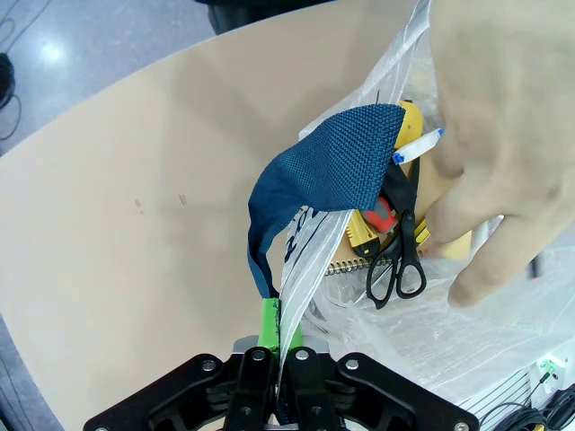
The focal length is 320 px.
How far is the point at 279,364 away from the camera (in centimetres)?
10.4

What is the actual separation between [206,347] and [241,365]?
330mm

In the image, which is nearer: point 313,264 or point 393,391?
point 393,391

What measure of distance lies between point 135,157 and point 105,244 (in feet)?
0.397

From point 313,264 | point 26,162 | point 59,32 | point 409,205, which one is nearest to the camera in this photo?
point 313,264

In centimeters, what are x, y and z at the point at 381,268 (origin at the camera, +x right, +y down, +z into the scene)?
(7.5, 3.0, 26.9)

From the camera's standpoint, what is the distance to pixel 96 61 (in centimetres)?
110.9

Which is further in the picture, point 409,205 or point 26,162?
point 26,162

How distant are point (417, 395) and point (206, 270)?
343mm

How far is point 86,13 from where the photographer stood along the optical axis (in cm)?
108.7

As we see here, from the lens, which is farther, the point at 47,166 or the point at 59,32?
the point at 59,32

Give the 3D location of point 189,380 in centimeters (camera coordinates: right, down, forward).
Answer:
(-3.1, 4.4, 8.7)

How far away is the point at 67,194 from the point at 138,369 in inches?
10.27

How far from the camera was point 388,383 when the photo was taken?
0.285ft

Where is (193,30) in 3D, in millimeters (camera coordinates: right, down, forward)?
(-428, -866, 1151)

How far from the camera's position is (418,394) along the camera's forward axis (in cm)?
8.1

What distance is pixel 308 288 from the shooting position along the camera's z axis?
0.417 feet

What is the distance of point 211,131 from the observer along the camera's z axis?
388mm

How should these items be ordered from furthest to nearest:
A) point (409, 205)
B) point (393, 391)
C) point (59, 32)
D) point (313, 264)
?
1. point (59, 32)
2. point (409, 205)
3. point (313, 264)
4. point (393, 391)

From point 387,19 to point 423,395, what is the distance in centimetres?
50.0

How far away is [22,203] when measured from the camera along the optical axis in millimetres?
361

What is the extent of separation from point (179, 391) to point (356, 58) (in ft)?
1.457

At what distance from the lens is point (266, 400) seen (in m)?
0.080
